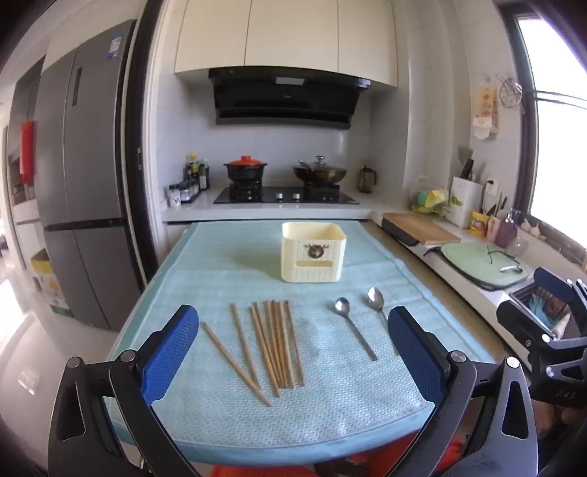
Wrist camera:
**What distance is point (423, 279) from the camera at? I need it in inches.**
around 24.2 in

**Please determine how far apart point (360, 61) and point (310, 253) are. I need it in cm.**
around 115.1 cm

